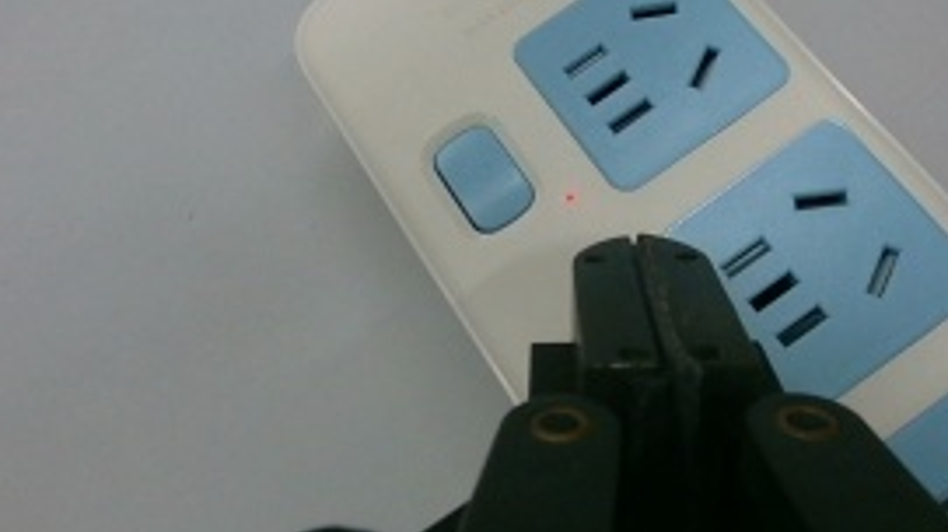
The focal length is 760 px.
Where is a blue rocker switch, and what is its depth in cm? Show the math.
Position in the image: (480, 180)
Endpoints: (452, 198), (513, 157)
Size in the image = sqrt((513 - 452)^2 + (198 - 157)^2) = 73 px
Real size: about 1.2 cm
Distance = focal length * real size / size in the image = 760 * 1.2 / 73 = 12.5 cm
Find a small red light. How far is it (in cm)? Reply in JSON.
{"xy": [568, 197], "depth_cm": 12.0}
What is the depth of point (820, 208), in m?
0.11
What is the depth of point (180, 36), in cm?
17.7
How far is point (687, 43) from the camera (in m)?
0.12
